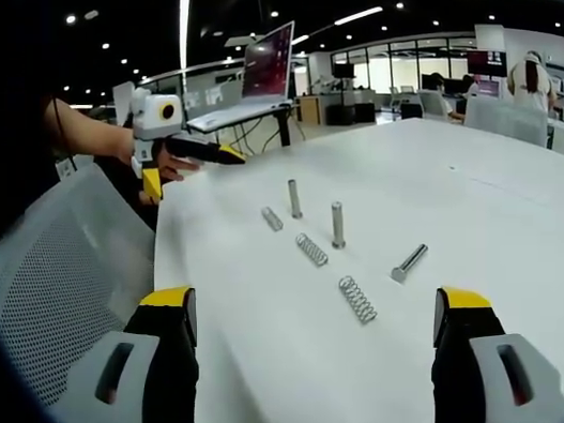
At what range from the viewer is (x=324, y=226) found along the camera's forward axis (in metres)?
0.307

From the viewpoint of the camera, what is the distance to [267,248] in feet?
0.944

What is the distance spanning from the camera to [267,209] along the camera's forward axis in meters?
0.358

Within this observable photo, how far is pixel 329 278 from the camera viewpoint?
22.4 cm

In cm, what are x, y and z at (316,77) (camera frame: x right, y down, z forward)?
(81.3, -343.9, 506.6)

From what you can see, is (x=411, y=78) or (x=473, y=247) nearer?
(x=473, y=247)

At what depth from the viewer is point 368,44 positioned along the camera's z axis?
4.321 metres

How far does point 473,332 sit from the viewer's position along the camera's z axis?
2.56 inches

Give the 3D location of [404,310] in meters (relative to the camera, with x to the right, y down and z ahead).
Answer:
(0.105, 0.091, 0.167)

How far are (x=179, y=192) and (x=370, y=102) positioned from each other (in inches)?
209.94

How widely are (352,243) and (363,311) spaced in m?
0.100

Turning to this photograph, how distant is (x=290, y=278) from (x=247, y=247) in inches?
3.33

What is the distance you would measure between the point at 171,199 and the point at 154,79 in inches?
229.44

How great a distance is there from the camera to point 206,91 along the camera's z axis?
4.684m

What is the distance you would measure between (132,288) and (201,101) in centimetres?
554.1

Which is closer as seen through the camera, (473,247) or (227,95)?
(473,247)

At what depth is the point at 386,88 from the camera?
15.456 feet

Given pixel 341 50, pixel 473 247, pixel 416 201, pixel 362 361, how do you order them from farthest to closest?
1. pixel 341 50
2. pixel 416 201
3. pixel 473 247
4. pixel 362 361

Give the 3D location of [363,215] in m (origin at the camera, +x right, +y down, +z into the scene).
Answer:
(0.117, 0.007, 0.312)

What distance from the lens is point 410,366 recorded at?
0.392 ft

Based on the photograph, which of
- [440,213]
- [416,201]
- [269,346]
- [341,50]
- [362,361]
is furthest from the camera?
[341,50]

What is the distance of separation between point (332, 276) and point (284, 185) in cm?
26.7

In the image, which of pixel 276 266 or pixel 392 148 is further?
pixel 392 148
